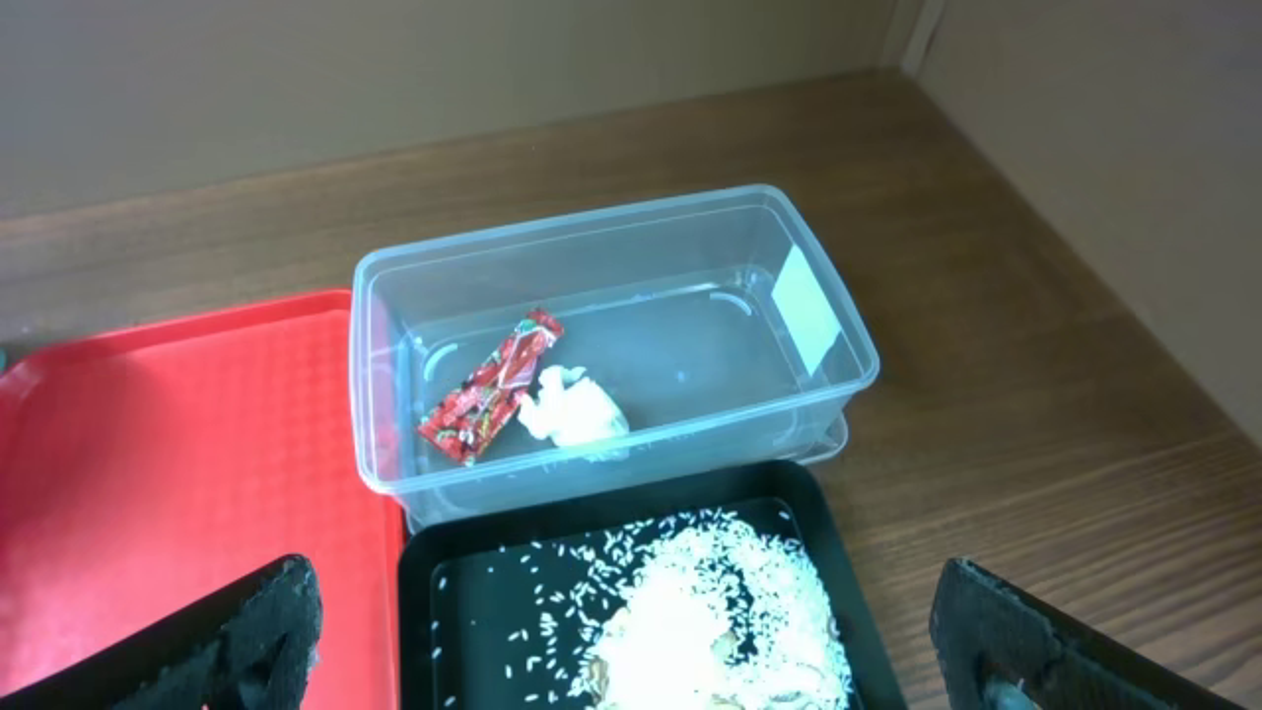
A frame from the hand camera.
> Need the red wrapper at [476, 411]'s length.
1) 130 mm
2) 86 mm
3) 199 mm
1
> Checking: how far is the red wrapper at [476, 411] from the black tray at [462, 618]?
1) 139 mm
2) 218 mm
1
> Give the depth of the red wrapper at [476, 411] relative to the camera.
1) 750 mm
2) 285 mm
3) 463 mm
3
